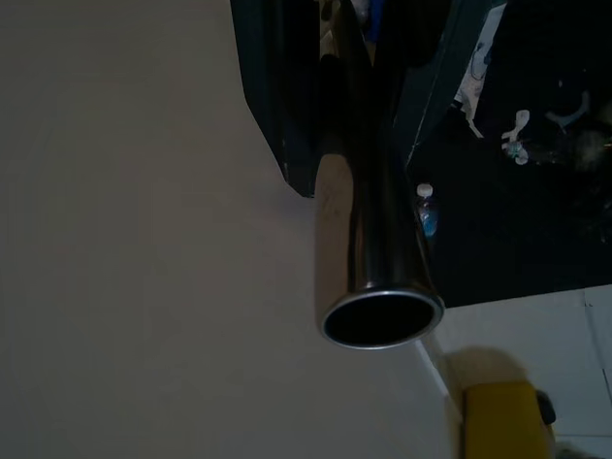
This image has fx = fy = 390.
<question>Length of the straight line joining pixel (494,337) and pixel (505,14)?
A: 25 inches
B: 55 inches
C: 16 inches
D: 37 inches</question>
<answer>A</answer>
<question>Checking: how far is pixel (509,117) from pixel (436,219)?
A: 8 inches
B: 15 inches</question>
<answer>A</answer>
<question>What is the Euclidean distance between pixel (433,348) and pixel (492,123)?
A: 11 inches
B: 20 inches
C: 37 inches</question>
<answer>B</answer>
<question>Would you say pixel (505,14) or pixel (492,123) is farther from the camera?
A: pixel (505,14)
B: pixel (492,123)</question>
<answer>B</answer>
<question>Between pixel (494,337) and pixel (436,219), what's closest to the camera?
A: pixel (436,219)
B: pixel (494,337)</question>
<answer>A</answer>
